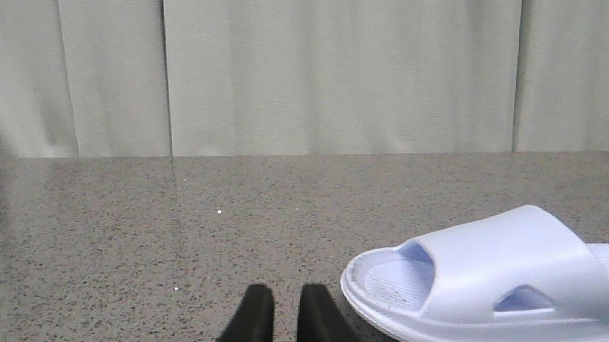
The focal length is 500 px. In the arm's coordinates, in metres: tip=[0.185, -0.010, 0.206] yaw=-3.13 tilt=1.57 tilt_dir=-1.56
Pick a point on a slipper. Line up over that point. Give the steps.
Slipper: pixel (505, 287)
Where the gripper would land: below the picture
Gap right in the picture ≈ 0.111 m
Gap up in the picture ≈ 0.120 m
Picture right, in the arm's axes = (cos(yaw), sin(yaw)) = (cos(-3.13), sin(-3.13)) = (-1.000, -0.012)
Picture up, in the arm's axes = (-sin(yaw), cos(yaw)) = (0.012, -1.000)
Move = gap right × picture right + gap up × picture up = 0.111 × (-1.000, -0.012) + 0.120 × (0.012, -1.000) = (-0.110, -0.121) m
Goal = tip + move = (0.185, -0.010) + (-0.110, -0.121) = (0.075, -0.131) m
Distance to move = √((-0.110)² + (-0.121)²) = 0.164 m
Lined up before the move (within 0.02 m)? 0.164 ≥ 0.02, so no
